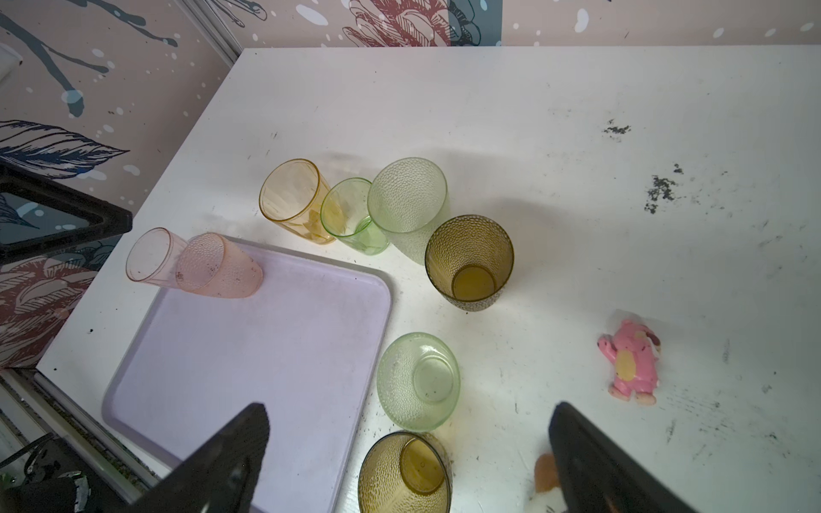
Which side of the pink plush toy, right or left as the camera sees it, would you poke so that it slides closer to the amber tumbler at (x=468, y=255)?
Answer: Right
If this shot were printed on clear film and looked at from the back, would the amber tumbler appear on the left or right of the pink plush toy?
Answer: Right
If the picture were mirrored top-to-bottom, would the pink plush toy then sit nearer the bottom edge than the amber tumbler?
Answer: No
